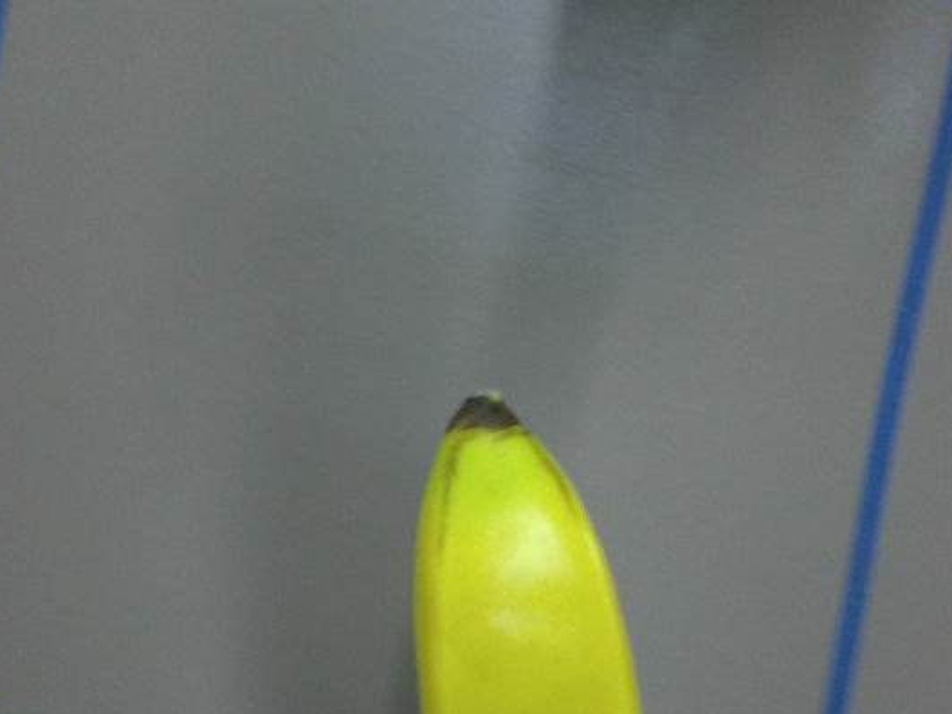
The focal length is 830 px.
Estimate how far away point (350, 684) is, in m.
0.36
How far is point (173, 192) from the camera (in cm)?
35.5
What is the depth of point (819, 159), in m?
0.35
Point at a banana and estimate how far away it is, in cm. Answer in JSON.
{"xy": [529, 686], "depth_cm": 12.7}
